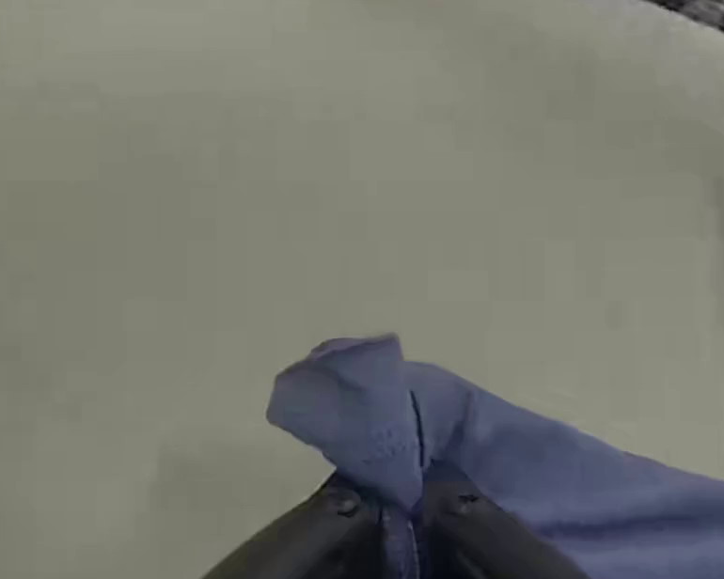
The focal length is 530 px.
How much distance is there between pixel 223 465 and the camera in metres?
0.176

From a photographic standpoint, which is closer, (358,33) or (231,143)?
(231,143)

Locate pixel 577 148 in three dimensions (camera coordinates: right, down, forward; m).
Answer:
(0.148, -0.096, 0.339)

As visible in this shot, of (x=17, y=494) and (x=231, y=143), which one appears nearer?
(x=17, y=494)

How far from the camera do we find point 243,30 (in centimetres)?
41.5

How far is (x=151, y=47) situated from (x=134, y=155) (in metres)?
0.159

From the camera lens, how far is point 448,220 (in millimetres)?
274

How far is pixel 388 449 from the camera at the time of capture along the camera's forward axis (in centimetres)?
11.0

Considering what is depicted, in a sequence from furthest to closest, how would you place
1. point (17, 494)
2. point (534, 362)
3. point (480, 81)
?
point (480, 81), point (534, 362), point (17, 494)

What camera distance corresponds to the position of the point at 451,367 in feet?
0.698

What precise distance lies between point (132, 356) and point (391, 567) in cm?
14.4

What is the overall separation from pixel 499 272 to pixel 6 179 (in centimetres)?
27.5

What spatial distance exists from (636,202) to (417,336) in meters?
0.186

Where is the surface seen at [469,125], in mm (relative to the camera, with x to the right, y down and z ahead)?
(72, -110, 343)

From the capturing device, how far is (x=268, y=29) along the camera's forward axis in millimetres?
422

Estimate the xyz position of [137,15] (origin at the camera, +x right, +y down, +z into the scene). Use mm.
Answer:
(-213, -249, 428)

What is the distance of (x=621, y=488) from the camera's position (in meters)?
0.126

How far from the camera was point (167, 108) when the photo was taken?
1.054 feet

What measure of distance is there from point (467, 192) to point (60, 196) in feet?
0.733

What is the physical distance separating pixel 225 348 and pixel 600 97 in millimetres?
376

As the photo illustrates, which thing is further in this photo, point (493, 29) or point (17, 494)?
point (493, 29)

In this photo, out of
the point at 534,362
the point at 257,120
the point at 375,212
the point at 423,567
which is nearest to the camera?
the point at 423,567

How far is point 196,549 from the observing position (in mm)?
155
